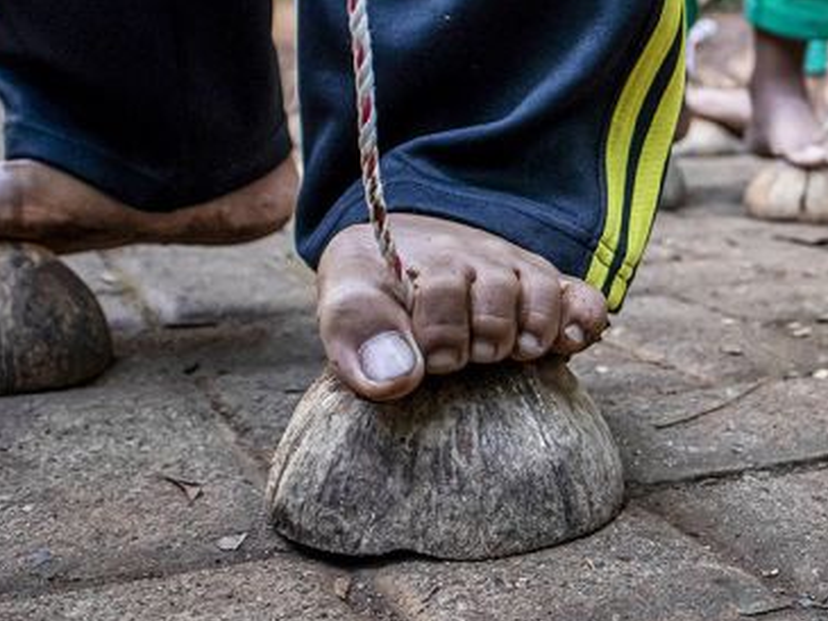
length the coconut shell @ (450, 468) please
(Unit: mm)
My estimate is 128 millimeters.
